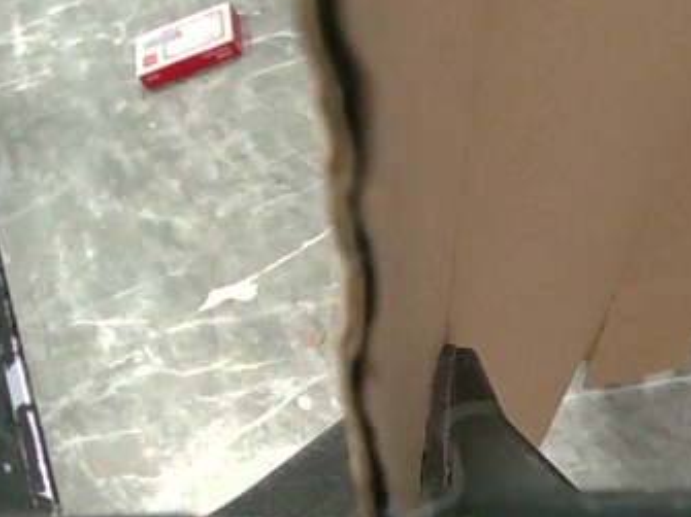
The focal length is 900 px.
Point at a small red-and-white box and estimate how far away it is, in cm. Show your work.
Location: (196, 44)
Endpoints: (137, 65), (237, 27)
Size in the image = √((237 - 137)² + (65 - 27)²) = 107 px
Physical size ≈ 7.2 cm
Depth = focal length × physical size / size in the image = 900 × 7.2 / 107 = 60.6 cm
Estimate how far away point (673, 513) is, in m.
0.03
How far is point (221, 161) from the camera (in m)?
0.54
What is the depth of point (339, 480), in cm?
8.8
